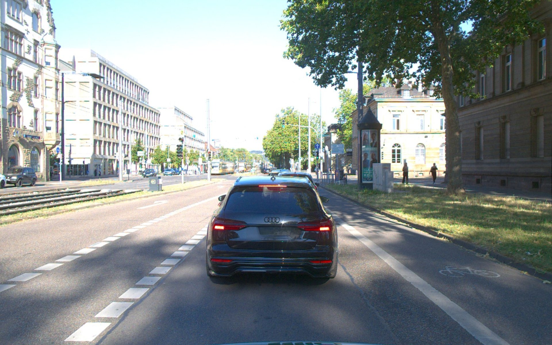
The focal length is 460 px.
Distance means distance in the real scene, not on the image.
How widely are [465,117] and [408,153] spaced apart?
31.5 meters

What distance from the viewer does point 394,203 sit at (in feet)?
62.7

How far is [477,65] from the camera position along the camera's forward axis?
25.8m

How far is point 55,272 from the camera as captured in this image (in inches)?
272

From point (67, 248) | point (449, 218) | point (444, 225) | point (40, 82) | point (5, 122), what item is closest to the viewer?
point (67, 248)

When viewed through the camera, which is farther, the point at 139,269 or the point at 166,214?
the point at 166,214

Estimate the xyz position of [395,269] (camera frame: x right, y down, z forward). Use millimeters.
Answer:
(1805, 1496, 7295)

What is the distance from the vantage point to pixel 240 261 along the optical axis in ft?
19.2

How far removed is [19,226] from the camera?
11814 mm

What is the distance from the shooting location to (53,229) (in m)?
11.4

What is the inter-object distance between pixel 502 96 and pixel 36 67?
47.5 metres

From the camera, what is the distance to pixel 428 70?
23.6m

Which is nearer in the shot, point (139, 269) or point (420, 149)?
point (139, 269)

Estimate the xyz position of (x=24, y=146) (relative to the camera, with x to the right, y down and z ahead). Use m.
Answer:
(-27.00, -2.35, 48.96)

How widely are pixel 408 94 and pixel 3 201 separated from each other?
2125 inches

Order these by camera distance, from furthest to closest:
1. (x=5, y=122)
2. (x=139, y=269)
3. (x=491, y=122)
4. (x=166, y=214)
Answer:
1. (x=5, y=122)
2. (x=491, y=122)
3. (x=166, y=214)
4. (x=139, y=269)

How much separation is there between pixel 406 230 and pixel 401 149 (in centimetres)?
5458

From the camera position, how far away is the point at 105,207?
693 inches

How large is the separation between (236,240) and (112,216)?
32.3 feet

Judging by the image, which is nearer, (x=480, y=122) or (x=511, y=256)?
(x=511, y=256)

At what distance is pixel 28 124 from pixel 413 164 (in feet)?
158

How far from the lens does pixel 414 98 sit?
6437 cm

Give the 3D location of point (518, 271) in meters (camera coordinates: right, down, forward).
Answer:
(3.68, 1.51, 7.19)
